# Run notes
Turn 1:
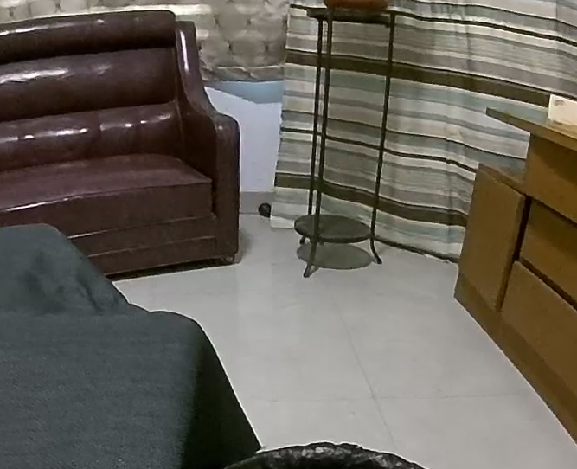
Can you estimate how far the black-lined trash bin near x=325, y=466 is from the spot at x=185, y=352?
~0.15 m

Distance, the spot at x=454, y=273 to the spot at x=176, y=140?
~1.21 m

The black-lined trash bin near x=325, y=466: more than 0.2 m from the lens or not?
yes

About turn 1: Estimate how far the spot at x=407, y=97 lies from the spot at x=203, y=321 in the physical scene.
~1.19 m

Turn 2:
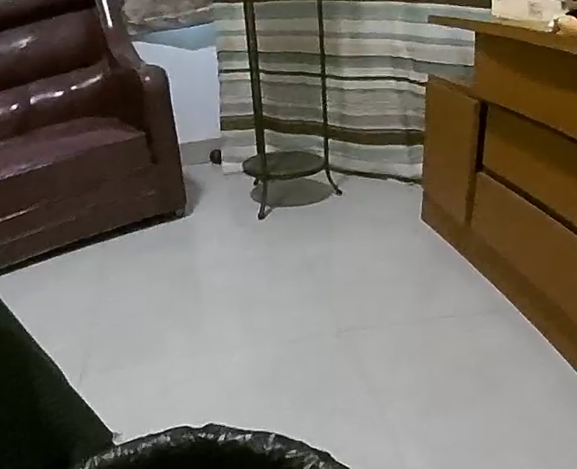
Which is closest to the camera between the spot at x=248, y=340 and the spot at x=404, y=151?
the spot at x=248, y=340

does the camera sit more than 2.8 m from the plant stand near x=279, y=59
no

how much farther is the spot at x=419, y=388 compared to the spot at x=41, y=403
~0.75 m

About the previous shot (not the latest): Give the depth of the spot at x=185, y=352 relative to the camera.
~0.31 m

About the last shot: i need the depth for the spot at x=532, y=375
~1.02 m

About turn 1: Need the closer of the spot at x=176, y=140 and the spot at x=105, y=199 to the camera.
the spot at x=105, y=199

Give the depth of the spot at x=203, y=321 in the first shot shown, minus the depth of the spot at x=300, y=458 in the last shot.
1.29 m

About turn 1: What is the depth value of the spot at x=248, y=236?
~2.22 m

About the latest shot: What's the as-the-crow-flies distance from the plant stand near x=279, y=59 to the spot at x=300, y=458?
~1.88 m

